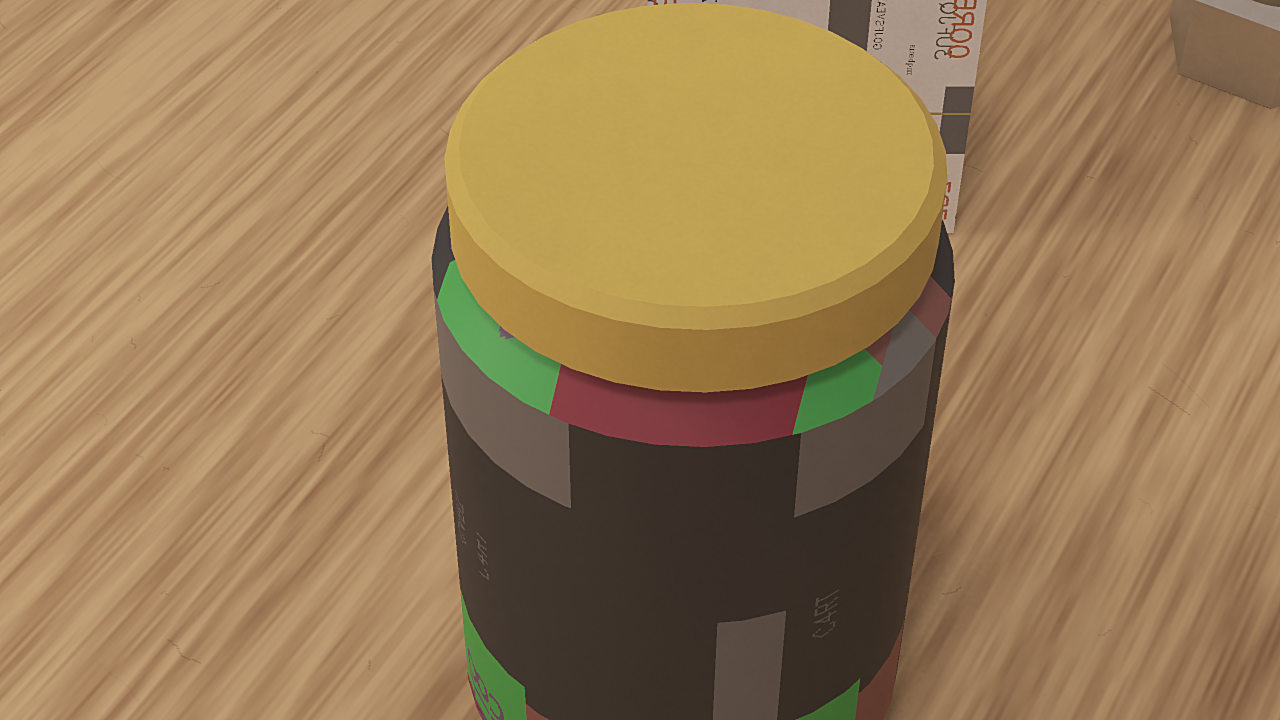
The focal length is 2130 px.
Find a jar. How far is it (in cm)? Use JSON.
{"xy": [689, 367], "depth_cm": 26.6}
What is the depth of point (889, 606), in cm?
32.2
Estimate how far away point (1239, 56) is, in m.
0.469
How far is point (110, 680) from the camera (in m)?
0.362
